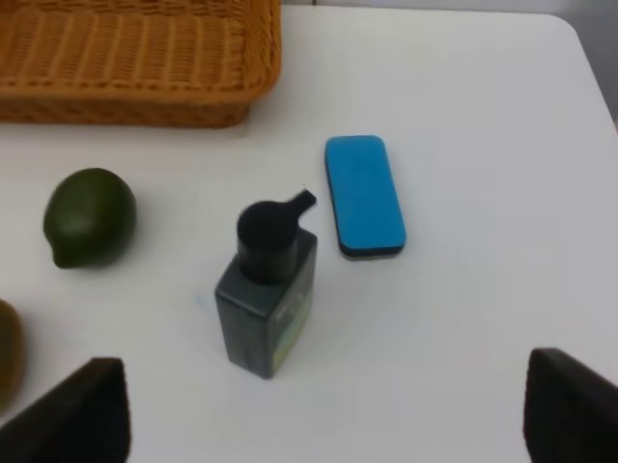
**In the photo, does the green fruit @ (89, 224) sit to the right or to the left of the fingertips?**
left

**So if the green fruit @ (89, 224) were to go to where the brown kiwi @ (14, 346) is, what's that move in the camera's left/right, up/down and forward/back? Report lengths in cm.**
left: 3.5 cm / down: 7.6 cm / back: 2.7 cm

